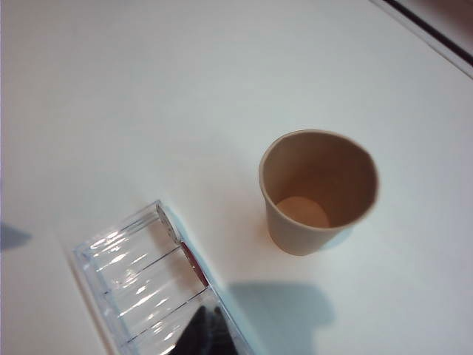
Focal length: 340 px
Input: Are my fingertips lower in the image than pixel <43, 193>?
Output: Yes.
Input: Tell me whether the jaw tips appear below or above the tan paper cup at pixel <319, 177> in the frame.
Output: Below.
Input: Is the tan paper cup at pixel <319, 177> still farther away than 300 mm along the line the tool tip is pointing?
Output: No.
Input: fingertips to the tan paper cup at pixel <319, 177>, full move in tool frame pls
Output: 69 mm to the right / 60 mm down / 168 mm forward.
